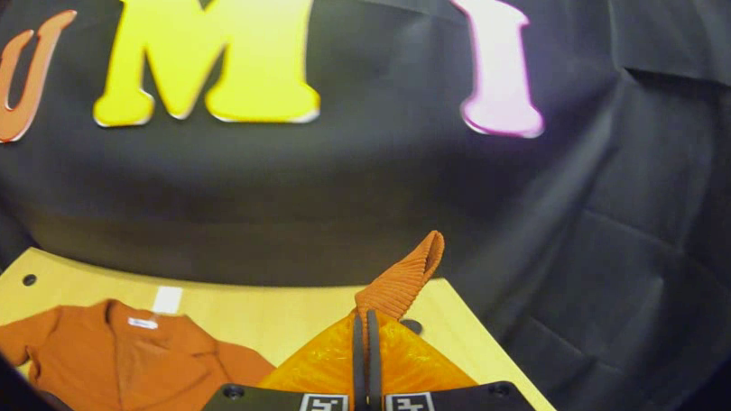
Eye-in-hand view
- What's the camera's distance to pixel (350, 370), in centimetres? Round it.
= 9
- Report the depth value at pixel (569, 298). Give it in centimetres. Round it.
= 58
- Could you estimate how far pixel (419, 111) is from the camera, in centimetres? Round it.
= 39
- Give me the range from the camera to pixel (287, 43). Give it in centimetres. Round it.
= 31
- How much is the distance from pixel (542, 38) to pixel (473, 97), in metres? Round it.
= 0.24
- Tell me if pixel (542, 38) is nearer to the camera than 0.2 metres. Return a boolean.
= false
